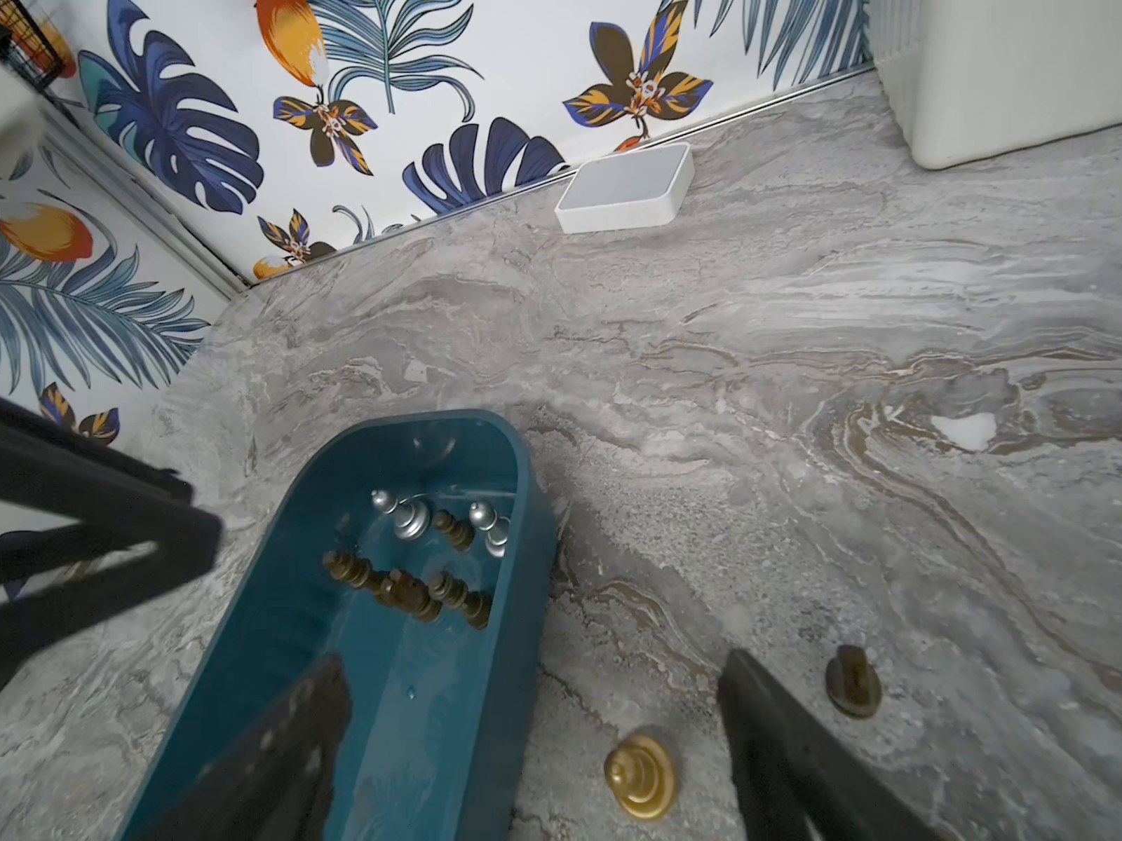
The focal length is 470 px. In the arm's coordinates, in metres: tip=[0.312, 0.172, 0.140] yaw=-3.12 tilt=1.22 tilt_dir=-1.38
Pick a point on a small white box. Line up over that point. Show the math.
Small white box: pixel (625, 188)
Where the gripper would land: (674, 762)
Gap right in the image ≈ 0.032 m, after correcting for the viewing angle (in raw pixels, the point is left of the landing spot)
Gap up in the image ≈ 0.362 m
Image right, in the arm's axes = (cos(yaw), sin(yaw)) = (cos(-3.12), sin(-3.12)) = (-1.000, -0.022)
Image up, in the arm's axes = (-sin(yaw), cos(yaw)) = (0.022, -1.000)
Move = gap right · image right + gap up · image up = 0.032 · (-1.000, -0.022) + 0.362 · (0.022, -1.000) = (-0.024, -0.363) m
Target = tip + move = (0.312, 0.172) + (-0.024, -0.363) = (0.288, -0.191) m
Length of the move = √((-0.024)² + (-0.363)²) = 0.364 m
Lined up already (within 0.02 m)? 0.364 ≥ 0.02, so no
